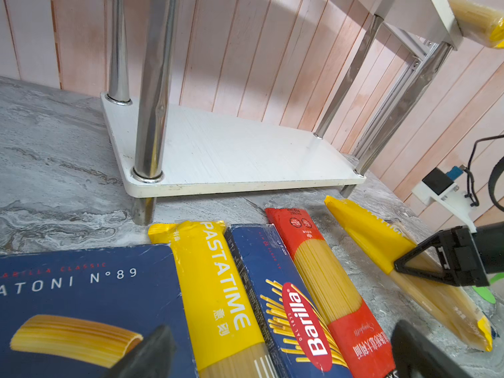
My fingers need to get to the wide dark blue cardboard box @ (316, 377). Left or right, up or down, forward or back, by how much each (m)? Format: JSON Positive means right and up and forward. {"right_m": 0.031, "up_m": -0.122, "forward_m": 0.050}
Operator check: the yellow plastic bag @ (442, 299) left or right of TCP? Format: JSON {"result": "right"}
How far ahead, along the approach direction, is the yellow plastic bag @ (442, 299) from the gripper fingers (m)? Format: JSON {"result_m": 0.163}
